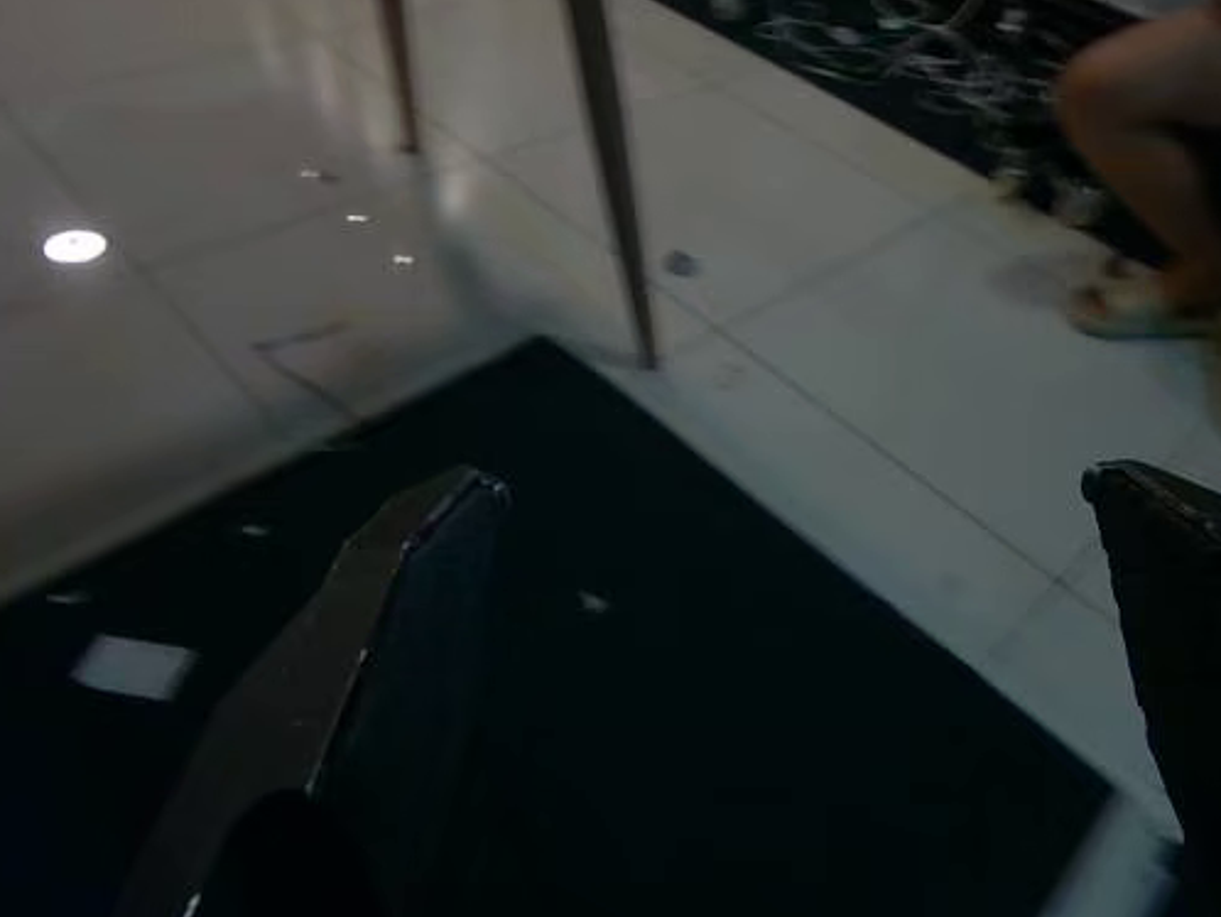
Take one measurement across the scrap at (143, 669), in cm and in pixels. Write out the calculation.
True size ≈ 9.5 cm
Edge pixels: (79, 659), (185, 677)
Apparent size = √((185 − 79)² + (677 − 659)²) = 108 px
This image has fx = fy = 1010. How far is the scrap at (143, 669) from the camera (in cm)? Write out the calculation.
Depth = focal length × true size ÷ apparent size = 1010 × 9.5 ÷ 108 = 88.8 cm
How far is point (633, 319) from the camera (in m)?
1.215
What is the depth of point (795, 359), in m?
1.320
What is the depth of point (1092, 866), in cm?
88.4
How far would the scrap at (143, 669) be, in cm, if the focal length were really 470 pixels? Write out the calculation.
Depth = focal length × true size ÷ apparent size = 470 × 9.5 ÷ 108 = 41.3 cm
